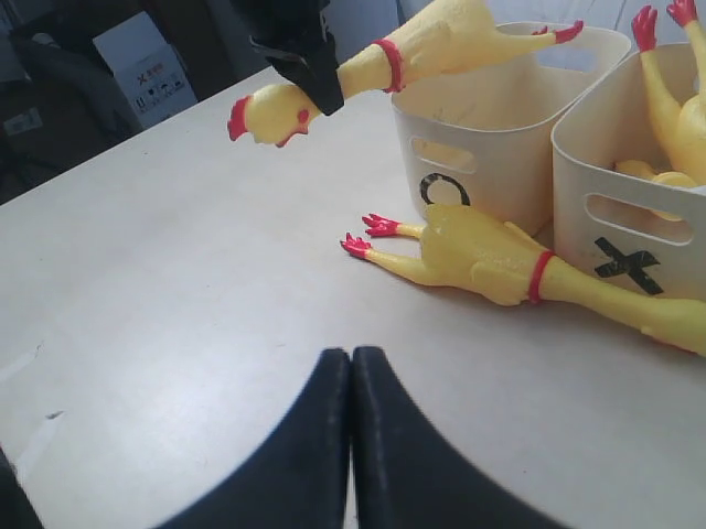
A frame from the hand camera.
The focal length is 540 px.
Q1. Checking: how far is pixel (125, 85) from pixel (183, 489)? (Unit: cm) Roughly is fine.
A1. That's roughly 149 centimeters.

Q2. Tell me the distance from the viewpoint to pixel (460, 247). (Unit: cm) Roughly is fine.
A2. 49 centimeters.

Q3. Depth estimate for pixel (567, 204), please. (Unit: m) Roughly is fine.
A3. Close to 0.45 meters.

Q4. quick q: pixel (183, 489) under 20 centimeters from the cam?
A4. No

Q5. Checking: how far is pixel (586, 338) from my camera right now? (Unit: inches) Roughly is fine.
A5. Approximately 18 inches.

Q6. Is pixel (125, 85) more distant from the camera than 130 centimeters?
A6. Yes

